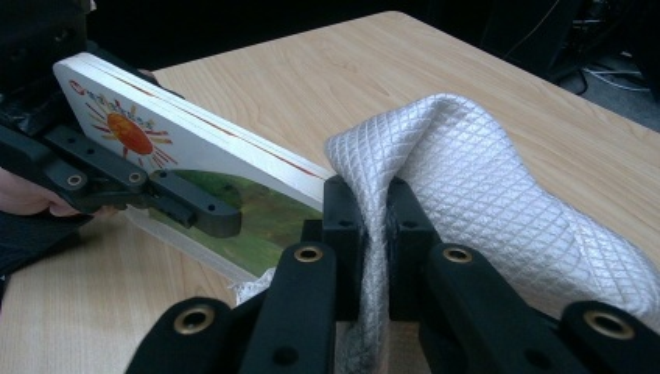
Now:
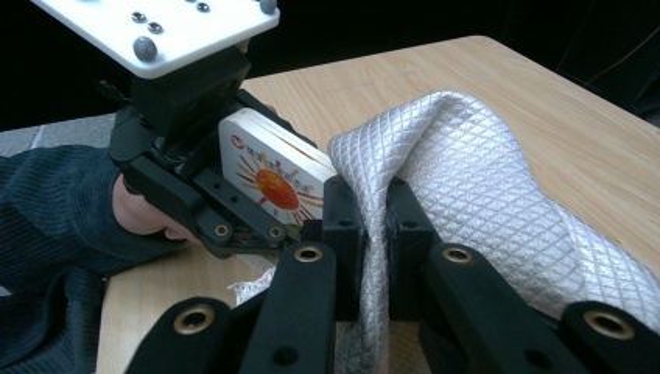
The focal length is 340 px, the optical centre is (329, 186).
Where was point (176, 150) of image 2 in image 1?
[18, 107]
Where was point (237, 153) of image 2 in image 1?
[82, 101]
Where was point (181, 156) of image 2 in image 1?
[24, 113]
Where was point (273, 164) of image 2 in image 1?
[114, 104]
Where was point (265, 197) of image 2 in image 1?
[125, 146]
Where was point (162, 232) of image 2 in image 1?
[47, 210]
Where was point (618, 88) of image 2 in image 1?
[534, 57]
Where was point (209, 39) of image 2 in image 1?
out of view
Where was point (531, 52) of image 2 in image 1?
[456, 30]
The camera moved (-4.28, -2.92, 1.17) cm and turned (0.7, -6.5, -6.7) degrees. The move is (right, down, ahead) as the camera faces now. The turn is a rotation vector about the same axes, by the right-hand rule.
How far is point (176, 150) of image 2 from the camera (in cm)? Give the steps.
In image 1: (18, 107)
Lens distortion: small
Without the rotation = (18, 107) rotated by (-0.7, 6.5, 6.7) degrees = (93, 88)
Shift in x = 93 - 176 = -83 px
Pixels from centre = 93 - 329 = -236 px
Depth = (focal length * move right - pixels from centre * move ahead) / shift = (340 * (-4.28) - (-236) * 1.17) / (-83) = (-1455.2 - (-276.12)) / (-83) = -1179.08 / (-83) = 14.2 cm
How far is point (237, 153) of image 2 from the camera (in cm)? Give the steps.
In image 1: (82, 101)
Lens distortion: small
Without the rotation = (82, 101) rotated by (-0.7, 6.5, 6.7) degrees = (147, 87)
Shift in x = 147 - 237 = -90 px
Pixels from centre = 147 - 329 = -182 px
Depth = (focal length * move right - pixels from centre * move ahead) / shift = (340 * (-4.28) - (-182) * 1.17) / (-90) = (-1455.2 - (-212.94)) / (-90) = -1242.26 / (-90) = 13.8 cm
